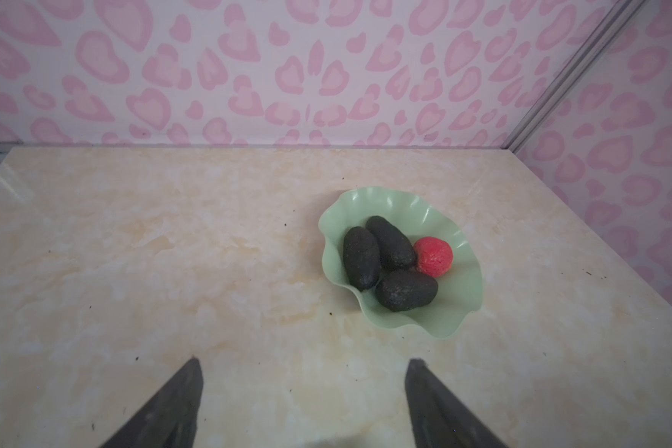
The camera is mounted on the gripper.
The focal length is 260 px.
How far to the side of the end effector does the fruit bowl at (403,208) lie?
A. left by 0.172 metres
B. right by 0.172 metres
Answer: B
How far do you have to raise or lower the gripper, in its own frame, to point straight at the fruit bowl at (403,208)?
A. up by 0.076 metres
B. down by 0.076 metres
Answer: B
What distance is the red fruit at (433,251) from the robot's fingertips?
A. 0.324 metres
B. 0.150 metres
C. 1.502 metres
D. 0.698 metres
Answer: A
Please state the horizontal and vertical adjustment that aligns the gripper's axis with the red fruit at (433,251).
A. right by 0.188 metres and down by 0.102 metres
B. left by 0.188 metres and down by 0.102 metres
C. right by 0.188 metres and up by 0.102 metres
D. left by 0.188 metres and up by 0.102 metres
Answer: A
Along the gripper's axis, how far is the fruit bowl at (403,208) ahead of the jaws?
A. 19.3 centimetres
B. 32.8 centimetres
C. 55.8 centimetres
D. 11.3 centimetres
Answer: B
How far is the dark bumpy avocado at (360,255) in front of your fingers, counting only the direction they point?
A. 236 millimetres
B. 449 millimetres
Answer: A
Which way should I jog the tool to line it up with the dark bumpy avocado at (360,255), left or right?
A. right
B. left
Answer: A
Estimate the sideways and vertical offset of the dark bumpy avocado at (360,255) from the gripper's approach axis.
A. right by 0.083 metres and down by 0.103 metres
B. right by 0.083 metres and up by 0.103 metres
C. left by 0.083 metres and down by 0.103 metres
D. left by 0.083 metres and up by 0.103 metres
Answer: A
